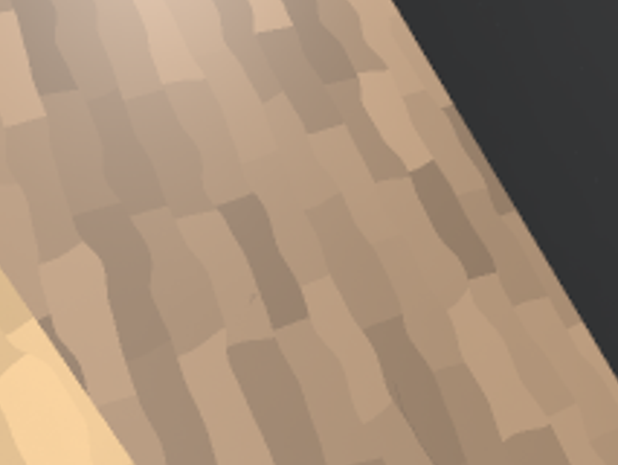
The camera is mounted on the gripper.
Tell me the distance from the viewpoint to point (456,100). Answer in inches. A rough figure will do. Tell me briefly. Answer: Roughly 25 inches.
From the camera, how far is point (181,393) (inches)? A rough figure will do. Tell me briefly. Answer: That's 9 inches.
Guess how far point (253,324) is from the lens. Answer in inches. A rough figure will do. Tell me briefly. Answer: Roughly 9 inches from the viewpoint.
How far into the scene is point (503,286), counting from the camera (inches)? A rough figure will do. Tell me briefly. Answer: The depth is 10 inches.
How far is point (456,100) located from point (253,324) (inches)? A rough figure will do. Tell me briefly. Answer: The distance is about 17 inches.
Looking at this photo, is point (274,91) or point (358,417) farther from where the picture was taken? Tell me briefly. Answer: Point (274,91) lies farther out.
